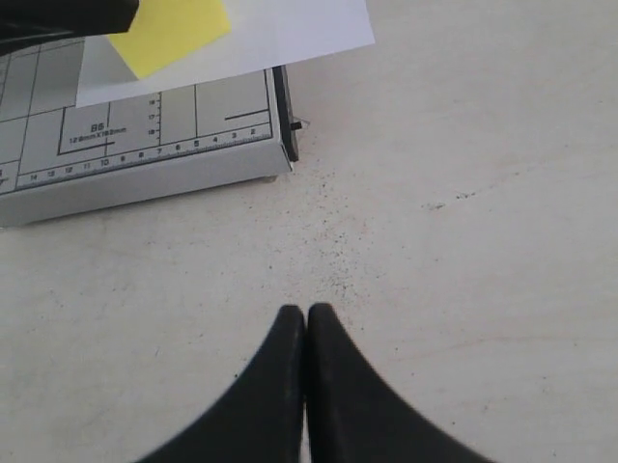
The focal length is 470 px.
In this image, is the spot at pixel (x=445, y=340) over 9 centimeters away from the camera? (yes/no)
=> yes
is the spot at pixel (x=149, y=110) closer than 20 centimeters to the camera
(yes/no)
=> no
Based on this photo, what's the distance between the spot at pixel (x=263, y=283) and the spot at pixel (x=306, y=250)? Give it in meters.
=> roughly 0.028 meters
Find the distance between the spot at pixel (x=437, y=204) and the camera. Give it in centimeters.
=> roughly 24.2 centimeters
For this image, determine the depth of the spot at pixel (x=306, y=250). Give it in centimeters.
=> roughly 24.5 centimeters
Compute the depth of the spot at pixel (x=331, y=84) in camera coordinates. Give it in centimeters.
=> roughly 28.7 centimeters
